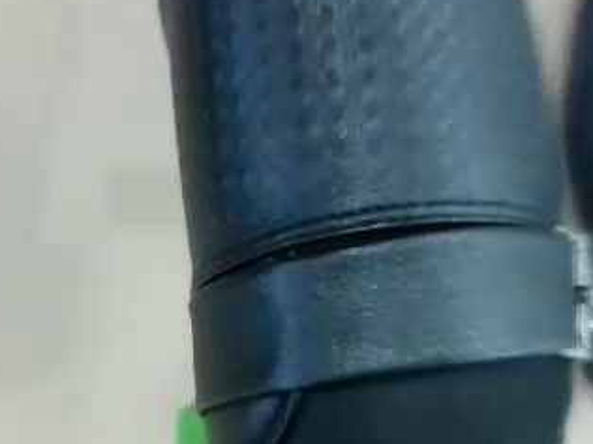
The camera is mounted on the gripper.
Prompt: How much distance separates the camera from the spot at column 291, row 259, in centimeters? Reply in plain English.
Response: In camera coordinates, the spot at column 291, row 259 has a depth of 9.6 centimeters.

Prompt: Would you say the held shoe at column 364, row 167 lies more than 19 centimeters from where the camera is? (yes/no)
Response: No.

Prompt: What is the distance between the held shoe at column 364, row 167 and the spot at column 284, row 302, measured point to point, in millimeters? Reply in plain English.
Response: Going straight from the held shoe at column 364, row 167 to the spot at column 284, row 302 covers 22 millimeters.

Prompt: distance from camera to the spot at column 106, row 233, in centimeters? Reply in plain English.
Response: From the viewpoint of this photo, the spot at column 106, row 233 is 29.0 centimeters away.

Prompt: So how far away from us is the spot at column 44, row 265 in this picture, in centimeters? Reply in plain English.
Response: In camera coordinates, the spot at column 44, row 265 has a depth of 28.9 centimeters.

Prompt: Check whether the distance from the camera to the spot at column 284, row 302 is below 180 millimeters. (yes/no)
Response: Yes.

